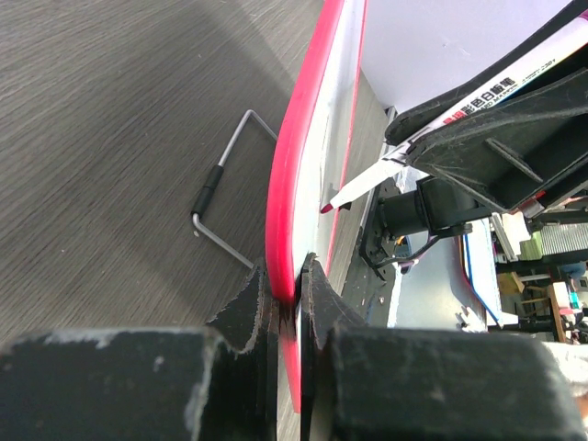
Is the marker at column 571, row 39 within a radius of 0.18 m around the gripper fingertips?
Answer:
yes
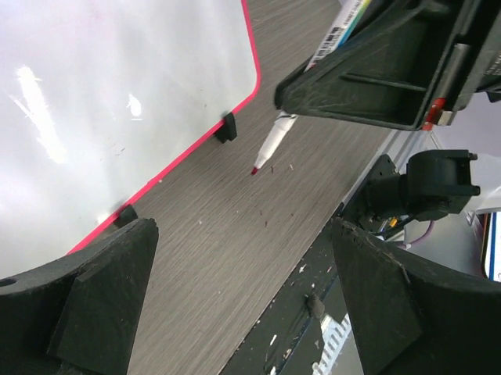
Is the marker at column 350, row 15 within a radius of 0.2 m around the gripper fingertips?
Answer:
yes
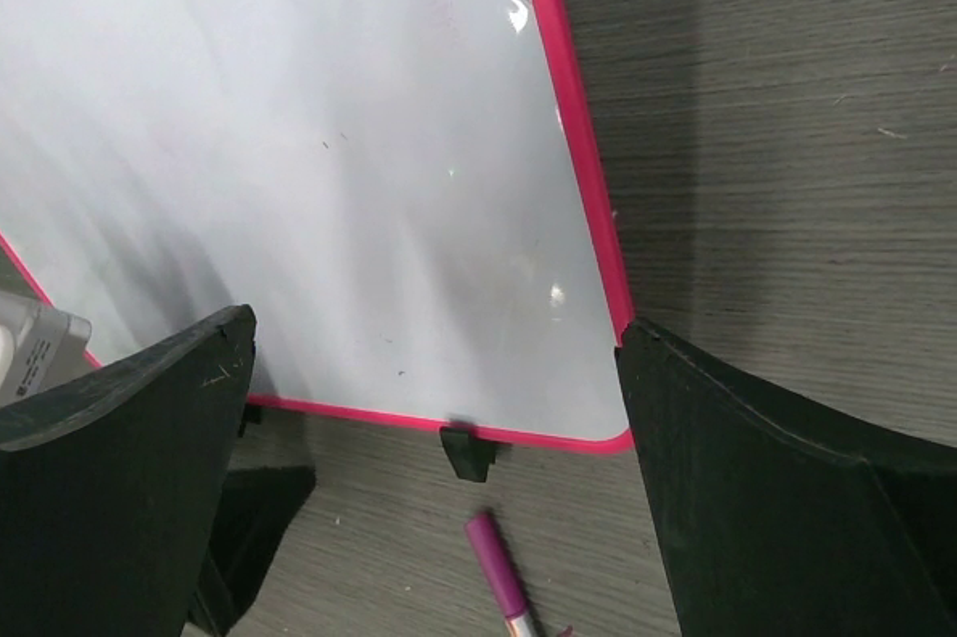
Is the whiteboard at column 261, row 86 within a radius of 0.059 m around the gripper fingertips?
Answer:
no
